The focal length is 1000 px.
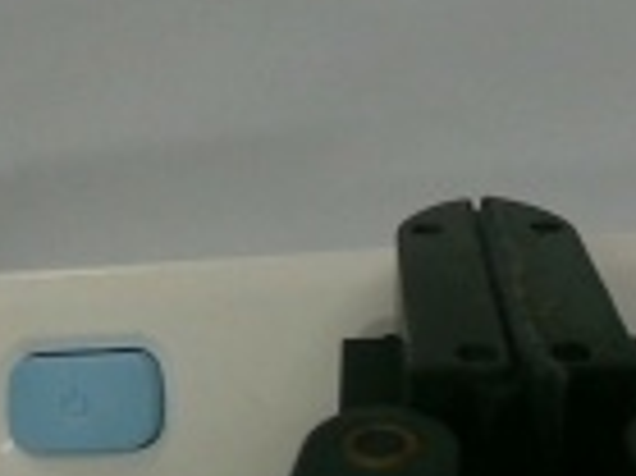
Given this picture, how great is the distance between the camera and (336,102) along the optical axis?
15.0cm

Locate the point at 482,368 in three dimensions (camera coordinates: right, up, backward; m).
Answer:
(0.013, -0.010, -0.077)

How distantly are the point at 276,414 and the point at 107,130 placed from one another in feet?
0.204

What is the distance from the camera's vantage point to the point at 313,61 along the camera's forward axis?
151 mm

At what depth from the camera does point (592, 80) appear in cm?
14.4

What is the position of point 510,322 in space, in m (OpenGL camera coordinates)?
(0.016, -0.007, -0.083)

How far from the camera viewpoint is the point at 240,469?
115 millimetres

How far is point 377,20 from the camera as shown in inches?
5.89

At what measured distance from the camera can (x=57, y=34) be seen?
15.8 centimetres

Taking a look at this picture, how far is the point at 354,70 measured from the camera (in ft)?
0.492

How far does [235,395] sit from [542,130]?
0.203 ft

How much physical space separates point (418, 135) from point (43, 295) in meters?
0.059

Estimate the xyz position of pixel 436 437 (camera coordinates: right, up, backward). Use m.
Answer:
(0.009, -0.014, -0.072)

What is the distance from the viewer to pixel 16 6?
160 millimetres

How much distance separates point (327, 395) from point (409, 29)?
6.2 cm

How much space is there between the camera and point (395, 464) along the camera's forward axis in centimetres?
7.0

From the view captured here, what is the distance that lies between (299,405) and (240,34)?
0.213ft
